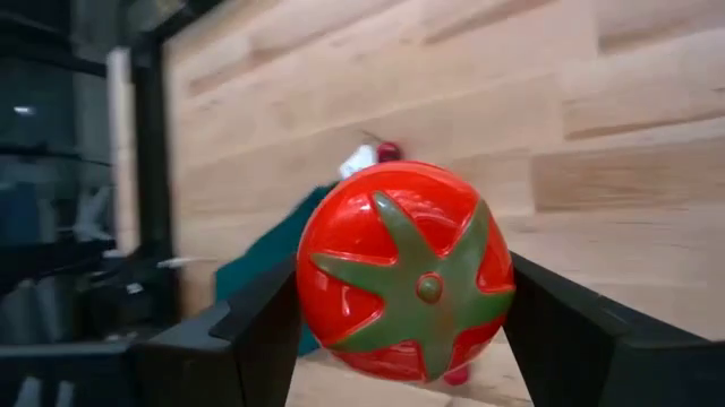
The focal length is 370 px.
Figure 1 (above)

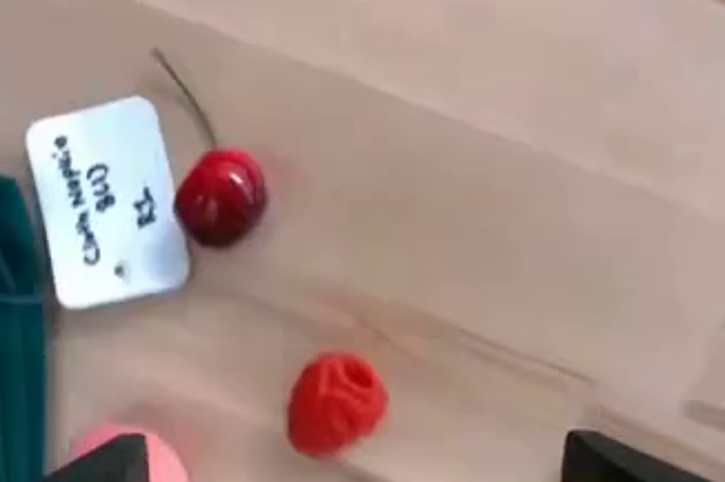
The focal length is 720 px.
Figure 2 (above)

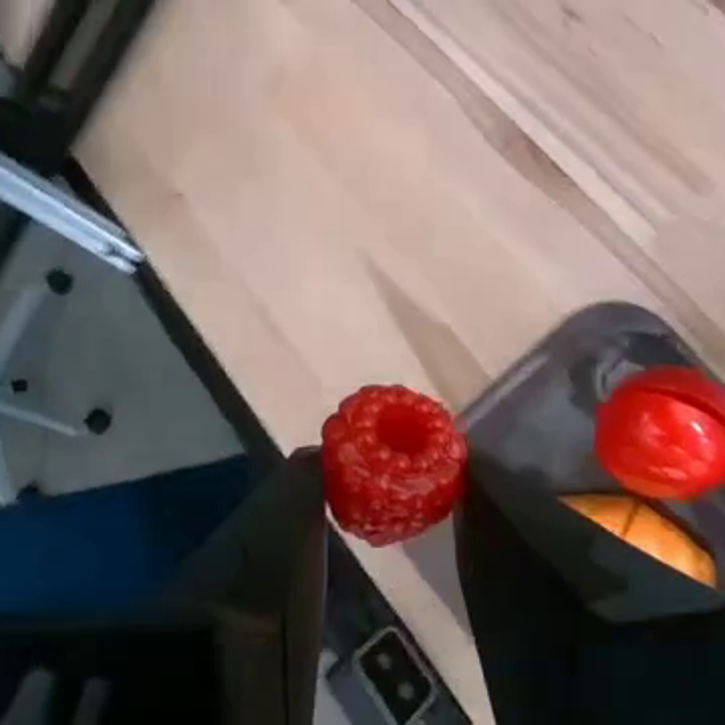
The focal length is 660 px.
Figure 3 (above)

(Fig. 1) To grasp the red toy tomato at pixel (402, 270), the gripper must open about 50 mm.
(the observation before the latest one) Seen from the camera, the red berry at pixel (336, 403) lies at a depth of 169 mm.
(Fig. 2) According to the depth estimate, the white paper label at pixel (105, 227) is 187 mm from the camera.
